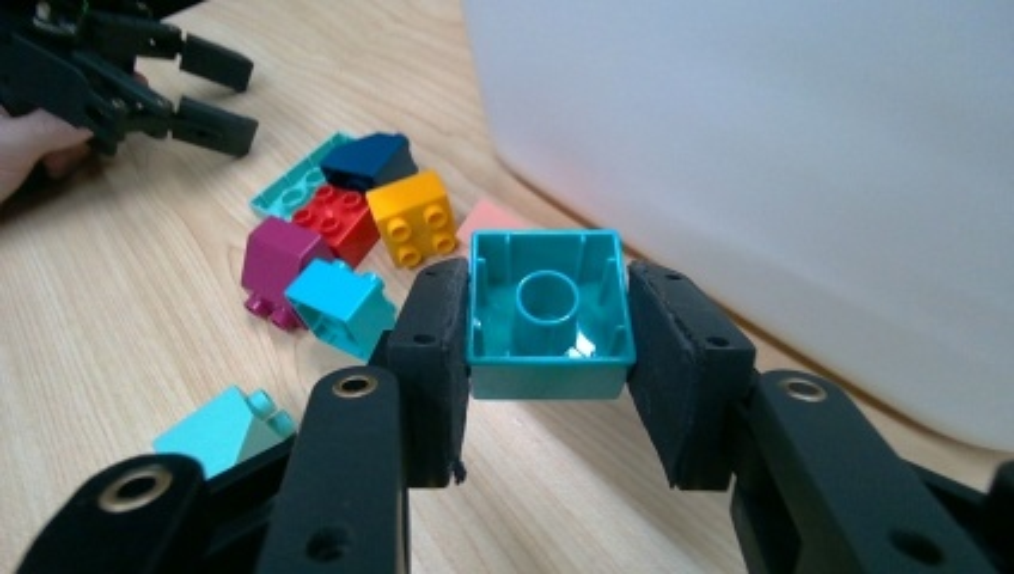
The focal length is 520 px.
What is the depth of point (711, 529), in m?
0.15
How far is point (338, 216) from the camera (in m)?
0.23
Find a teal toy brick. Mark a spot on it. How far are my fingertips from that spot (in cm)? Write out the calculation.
Where the fingertips would meet: at (546, 317), depth ≈ 11.2 cm
Teal toy brick: at (551, 336), depth ≈ 9.7 cm
Forward = object depth - fingertip depth = 9.7 - 11.2 = -1.5 cm
Right of the fingertips ≈ 0.0 cm
Down from the fingertips ≈ 0.3 cm
Distance = √(forward² + right² + down²) = √((-1.5)² + 0.0² + 0.3²) = 1.5 cm
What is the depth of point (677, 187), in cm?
16.5
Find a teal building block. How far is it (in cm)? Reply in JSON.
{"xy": [340, 302], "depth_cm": 18.6}
